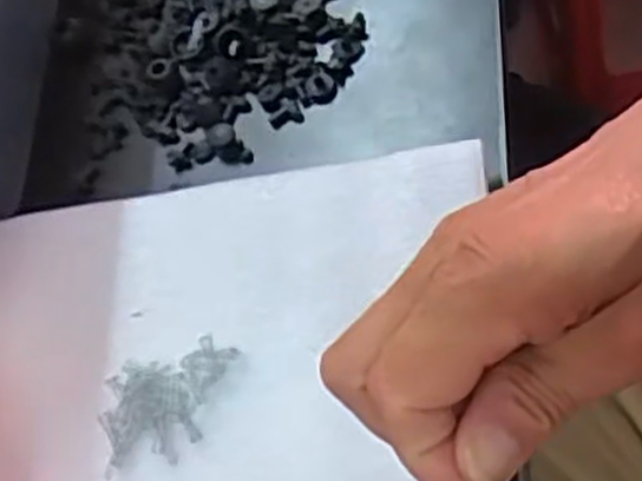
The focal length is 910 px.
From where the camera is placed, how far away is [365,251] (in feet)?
1.214

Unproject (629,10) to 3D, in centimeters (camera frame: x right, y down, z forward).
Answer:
(46.1, -35.2, 135.1)

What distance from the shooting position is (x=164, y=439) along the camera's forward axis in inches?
14.08

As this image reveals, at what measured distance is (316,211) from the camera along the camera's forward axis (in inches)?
15.24

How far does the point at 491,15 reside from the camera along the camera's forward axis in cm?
42.7

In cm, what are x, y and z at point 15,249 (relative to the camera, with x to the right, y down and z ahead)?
(-12.1, 0.6, 42.7)

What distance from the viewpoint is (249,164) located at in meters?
0.428

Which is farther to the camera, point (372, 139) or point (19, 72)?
point (19, 72)

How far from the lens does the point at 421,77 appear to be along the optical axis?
422 mm

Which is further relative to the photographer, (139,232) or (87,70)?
(87,70)

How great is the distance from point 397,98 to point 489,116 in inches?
1.79

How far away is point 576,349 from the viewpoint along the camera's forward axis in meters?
0.223

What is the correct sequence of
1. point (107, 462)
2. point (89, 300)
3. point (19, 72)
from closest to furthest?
point (107, 462), point (89, 300), point (19, 72)

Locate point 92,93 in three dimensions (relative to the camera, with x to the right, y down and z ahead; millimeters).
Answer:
(-100, -66, 475)

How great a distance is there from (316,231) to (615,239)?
183 mm

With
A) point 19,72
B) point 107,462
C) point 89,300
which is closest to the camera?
point 107,462

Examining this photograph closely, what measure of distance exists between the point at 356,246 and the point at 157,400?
9.4 cm

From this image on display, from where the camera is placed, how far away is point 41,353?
398 millimetres

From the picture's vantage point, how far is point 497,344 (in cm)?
21.6

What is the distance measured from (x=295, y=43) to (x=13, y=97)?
122mm

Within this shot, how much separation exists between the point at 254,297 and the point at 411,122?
105 millimetres

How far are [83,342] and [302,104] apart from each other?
0.138 metres

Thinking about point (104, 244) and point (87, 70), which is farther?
point (87, 70)
